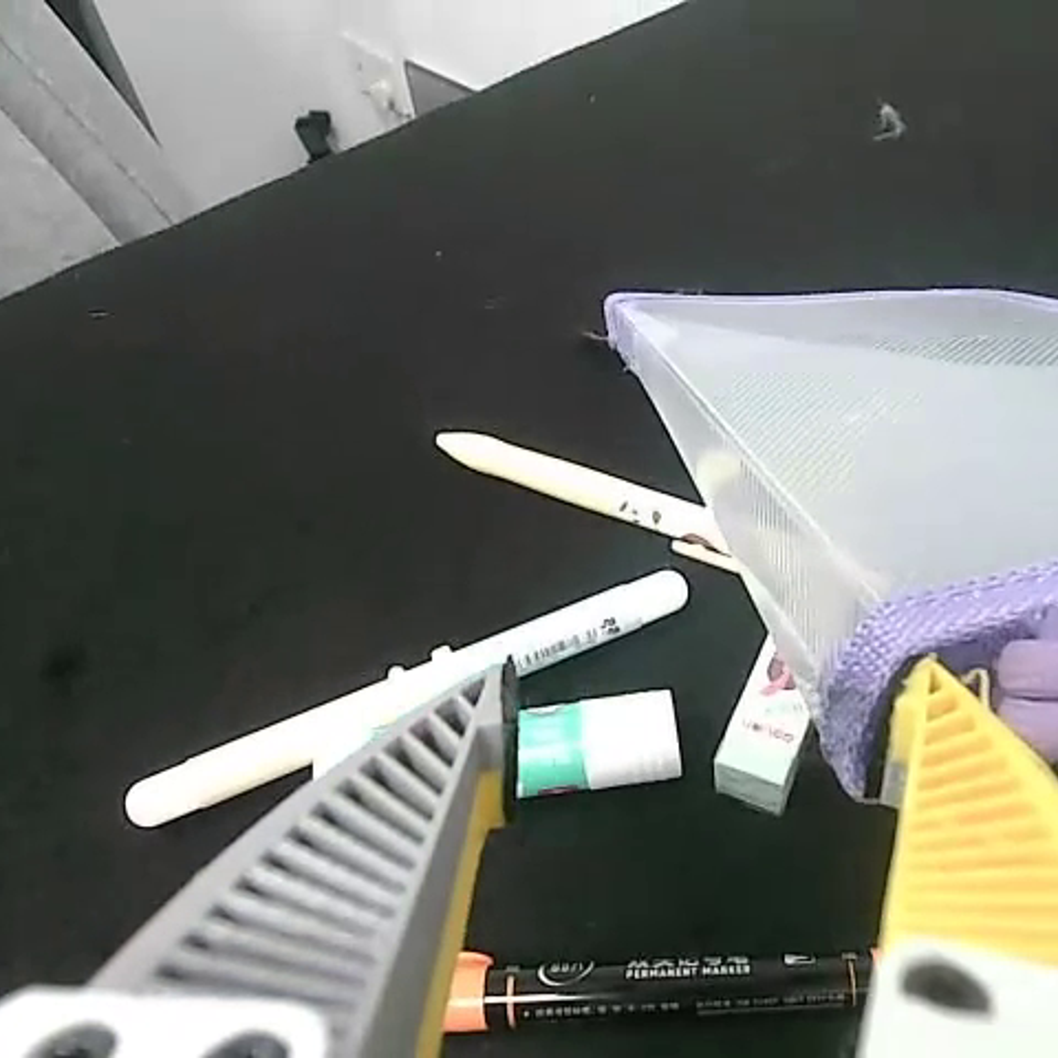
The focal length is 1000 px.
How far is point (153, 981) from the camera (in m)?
0.076
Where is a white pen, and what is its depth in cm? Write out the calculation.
Pixel: (571, 629)
Edge pixels: (127, 809), (683, 579)
Apparent span = √((683 - 127)² + (809 - 579)²) = 602 px
Physical span ≈ 15.2 cm
Distance from the camera = focal length × physical span / apparent span = 1000 × 15.2 / 602 = 25.2 cm
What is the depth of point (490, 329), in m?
0.386
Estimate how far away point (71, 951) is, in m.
0.230
